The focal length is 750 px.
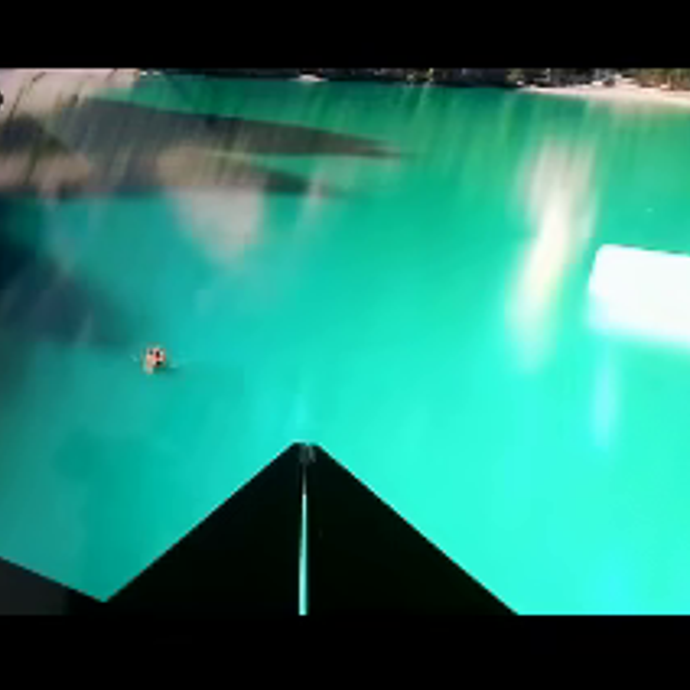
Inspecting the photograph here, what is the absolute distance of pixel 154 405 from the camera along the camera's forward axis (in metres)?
0.453

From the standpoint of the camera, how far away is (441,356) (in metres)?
0.406

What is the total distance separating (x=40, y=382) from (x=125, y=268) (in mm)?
95

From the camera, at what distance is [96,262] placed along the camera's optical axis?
506 millimetres

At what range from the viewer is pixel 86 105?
56.0cm

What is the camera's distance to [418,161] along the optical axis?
0.452m

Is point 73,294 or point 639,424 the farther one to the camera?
point 73,294

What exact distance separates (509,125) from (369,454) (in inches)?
8.08

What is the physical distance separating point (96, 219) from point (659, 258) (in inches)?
14.15

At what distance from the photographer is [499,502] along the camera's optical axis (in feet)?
1.216

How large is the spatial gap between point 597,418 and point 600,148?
0.150m

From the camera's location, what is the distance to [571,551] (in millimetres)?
353

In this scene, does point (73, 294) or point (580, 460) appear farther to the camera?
point (73, 294)

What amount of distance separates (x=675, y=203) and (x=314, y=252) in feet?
0.641

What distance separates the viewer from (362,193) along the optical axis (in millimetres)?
457

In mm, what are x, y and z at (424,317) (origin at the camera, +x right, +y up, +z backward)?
(44, 15, -416)

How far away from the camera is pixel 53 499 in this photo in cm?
45.3

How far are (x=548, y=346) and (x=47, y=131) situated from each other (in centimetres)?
40.8

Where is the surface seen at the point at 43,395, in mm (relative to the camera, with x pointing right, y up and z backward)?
(-199, -33, -482)

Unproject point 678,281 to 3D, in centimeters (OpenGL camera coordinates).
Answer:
(16.4, 3.1, -38.1)
